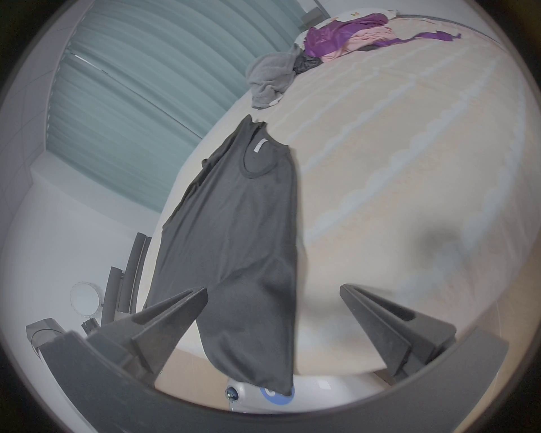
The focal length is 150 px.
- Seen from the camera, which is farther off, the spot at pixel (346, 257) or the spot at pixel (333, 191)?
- The spot at pixel (333, 191)
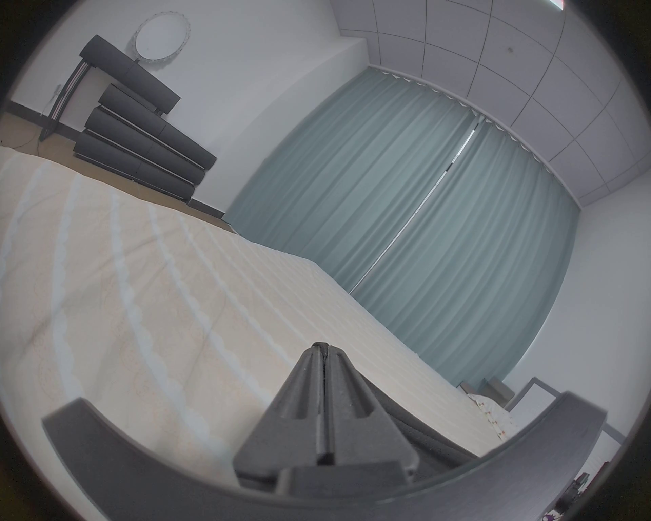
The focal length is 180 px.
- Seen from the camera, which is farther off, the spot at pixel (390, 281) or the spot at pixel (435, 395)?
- The spot at pixel (390, 281)
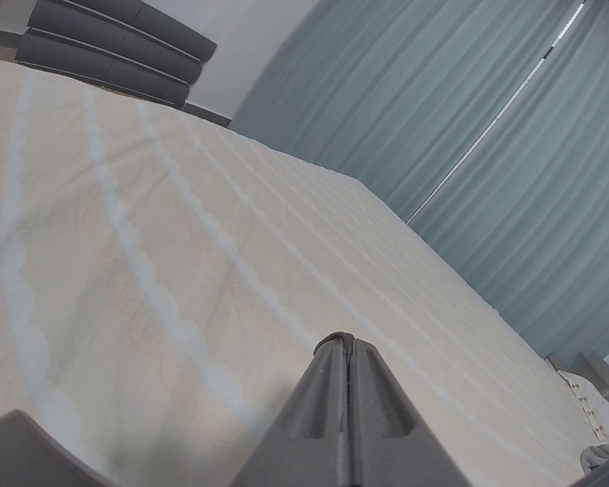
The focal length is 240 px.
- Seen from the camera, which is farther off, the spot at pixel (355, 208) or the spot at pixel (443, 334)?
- The spot at pixel (355, 208)
